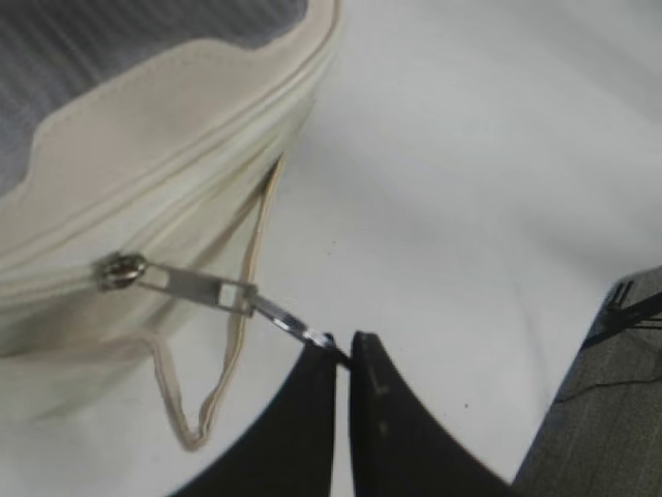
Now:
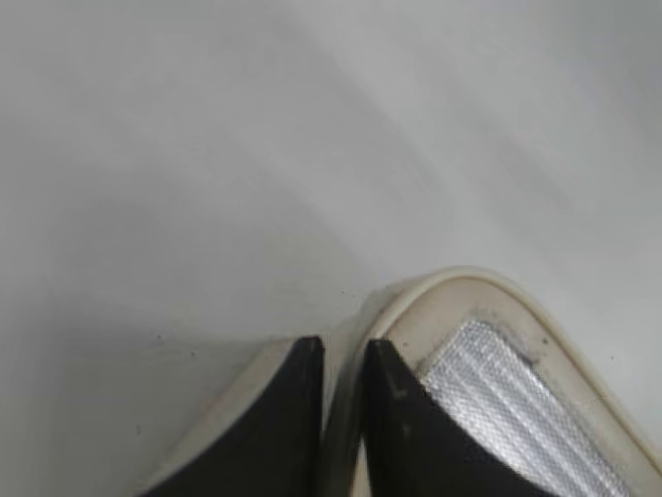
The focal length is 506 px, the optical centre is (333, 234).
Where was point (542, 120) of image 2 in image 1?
out of view
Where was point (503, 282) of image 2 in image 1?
out of view
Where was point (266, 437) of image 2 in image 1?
on the gripper
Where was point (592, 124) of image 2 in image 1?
out of view
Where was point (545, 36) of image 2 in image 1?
out of view
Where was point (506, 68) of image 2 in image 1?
out of view
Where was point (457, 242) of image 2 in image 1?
out of view
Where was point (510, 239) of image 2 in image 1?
out of view
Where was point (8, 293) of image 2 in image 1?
out of view
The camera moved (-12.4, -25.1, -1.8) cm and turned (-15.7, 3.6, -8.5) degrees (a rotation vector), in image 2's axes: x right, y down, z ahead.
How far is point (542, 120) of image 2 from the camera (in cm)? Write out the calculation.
Match in image 1: out of view, so can't triangulate
Depth by eye ≈ 24.7 cm
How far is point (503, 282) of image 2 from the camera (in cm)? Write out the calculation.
Match in image 1: out of view, so can't triangulate
Depth by eye ≈ 22.7 cm
